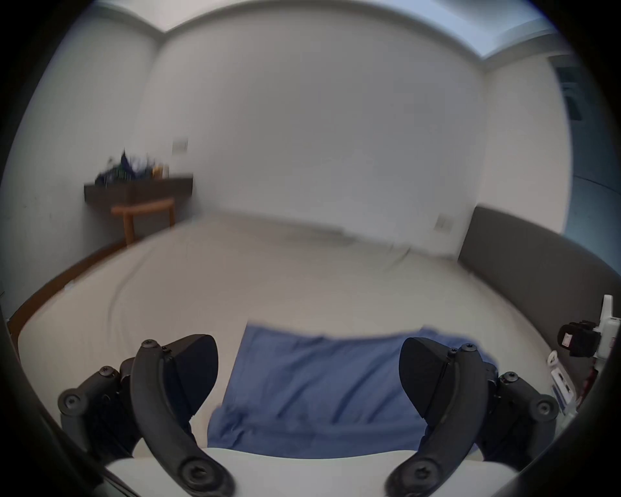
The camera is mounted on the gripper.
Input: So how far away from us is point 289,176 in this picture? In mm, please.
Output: 1181 mm
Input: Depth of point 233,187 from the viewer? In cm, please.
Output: 123.1 cm
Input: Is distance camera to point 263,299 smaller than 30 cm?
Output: no
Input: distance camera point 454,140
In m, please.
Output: 0.958 m
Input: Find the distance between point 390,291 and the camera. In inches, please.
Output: 26.9 in
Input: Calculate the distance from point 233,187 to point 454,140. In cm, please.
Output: 173.1 cm
